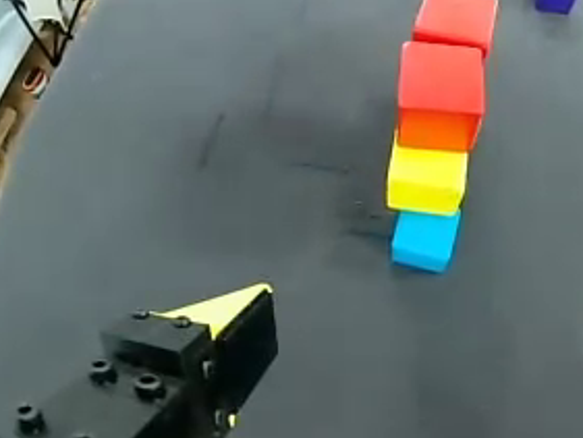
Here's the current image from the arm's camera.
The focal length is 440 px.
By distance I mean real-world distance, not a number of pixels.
(1) What is the Euclidean distance between the spot at (256, 36) and the spot at (536, 374)? Answer in a sentence.
Solution: The straight-line distance between the spot at (256, 36) and the spot at (536, 374) is 11.8 inches.
(2) What is the Euclidean distance between the spot at (262, 46) and the spot at (474, 92)? Answer in a sentence.
Solution: The straight-line distance between the spot at (262, 46) and the spot at (474, 92) is 8.2 inches.
(3) What is the Euclidean distance between the spot at (559, 196) and the spot at (370, 343)? Answer in a sentence.
Solution: The straight-line distance between the spot at (559, 196) and the spot at (370, 343) is 5.8 inches.
(4) Camera distance of the spot at (308, 127)? Answer in a sentence.
Solution: From the look of it, the spot at (308, 127) is 11.1 inches from the camera.
(5) Is it the case that the spot at (536, 374) lies farther from the camera than the spot at (262, 46)? Yes or no?
Solution: no
(6) Find the distance between the spot at (474, 92) and the camera. Answer in a sentence.
Solution: From the lens, the spot at (474, 92) is about 5.6 inches away.
(7) Range to the spot at (559, 196)? Tell me briefly.
Solution: The depth at the spot at (559, 196) is 9.3 inches.
(8) Guess how far the spot at (370, 343) is from the lens. Answer in a sentence.
Solution: The photo places the spot at (370, 343) at a depth of 9.2 inches.
